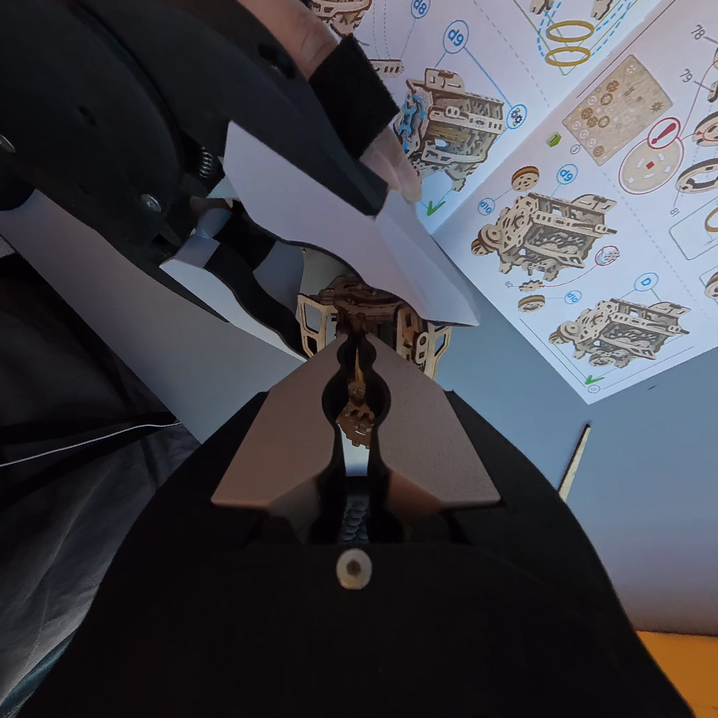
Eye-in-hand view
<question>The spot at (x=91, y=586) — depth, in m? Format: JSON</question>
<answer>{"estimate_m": 0.244}</answer>
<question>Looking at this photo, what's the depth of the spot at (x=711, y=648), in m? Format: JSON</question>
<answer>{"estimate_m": 0.273}</answer>
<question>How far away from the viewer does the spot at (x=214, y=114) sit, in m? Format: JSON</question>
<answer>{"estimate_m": 0.069}</answer>
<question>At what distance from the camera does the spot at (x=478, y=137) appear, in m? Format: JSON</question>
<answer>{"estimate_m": 0.143}</answer>
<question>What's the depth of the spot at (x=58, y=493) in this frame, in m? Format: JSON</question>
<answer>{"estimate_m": 0.234}</answer>
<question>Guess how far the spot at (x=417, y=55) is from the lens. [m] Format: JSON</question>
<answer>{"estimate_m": 0.135}</answer>
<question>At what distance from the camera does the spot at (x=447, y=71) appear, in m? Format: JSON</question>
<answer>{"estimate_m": 0.134}</answer>
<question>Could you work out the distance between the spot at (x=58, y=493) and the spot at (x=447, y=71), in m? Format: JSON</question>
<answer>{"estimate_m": 0.372}</answer>
